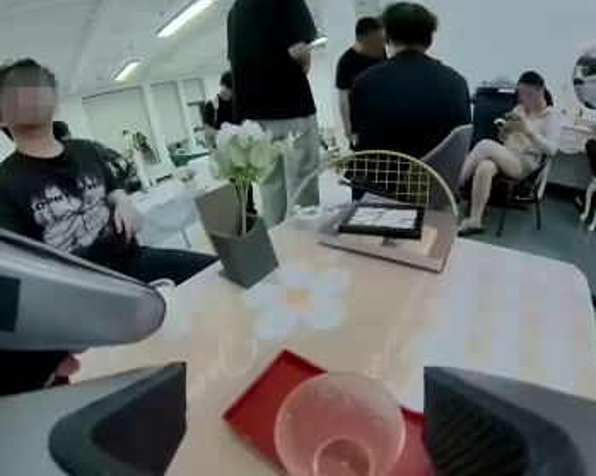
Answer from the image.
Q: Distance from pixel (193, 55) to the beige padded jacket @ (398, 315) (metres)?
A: I can't answer that: there isn't a beige padded jacket in the photo.
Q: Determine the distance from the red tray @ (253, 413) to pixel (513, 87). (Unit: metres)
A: approximately 2.55 m
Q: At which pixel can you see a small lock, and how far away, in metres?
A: I can't spot any small lock.
